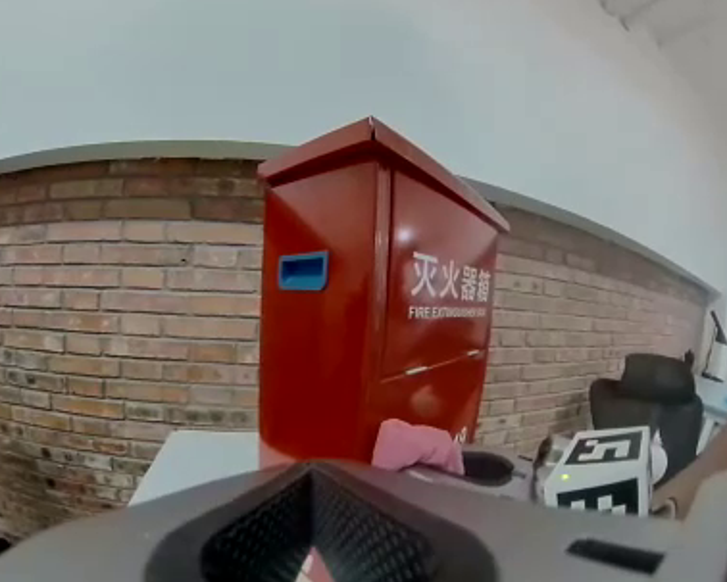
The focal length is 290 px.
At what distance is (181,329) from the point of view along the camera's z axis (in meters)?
0.617

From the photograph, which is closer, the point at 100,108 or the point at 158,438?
the point at 100,108

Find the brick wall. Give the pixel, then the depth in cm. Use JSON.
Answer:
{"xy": [60, 325], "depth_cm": 50.5}

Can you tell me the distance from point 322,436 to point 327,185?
0.253 m

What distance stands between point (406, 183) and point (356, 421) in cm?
22.4

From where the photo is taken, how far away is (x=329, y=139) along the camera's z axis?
255 mm

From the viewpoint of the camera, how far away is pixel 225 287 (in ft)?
2.141

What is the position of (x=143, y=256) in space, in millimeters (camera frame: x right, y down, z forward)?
(-530, -97, 585)

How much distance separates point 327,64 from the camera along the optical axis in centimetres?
58.0

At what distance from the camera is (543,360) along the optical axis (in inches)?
39.03

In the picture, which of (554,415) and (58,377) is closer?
(58,377)

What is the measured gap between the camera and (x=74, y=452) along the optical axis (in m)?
0.500

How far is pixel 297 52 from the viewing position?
558 mm

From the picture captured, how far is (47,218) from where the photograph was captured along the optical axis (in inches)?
19.18

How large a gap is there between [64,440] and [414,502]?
1014 mm

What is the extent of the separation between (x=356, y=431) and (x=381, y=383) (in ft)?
0.161

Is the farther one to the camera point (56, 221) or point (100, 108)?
point (56, 221)

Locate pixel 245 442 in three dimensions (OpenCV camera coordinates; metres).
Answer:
(-0.278, 0.370, 0.606)
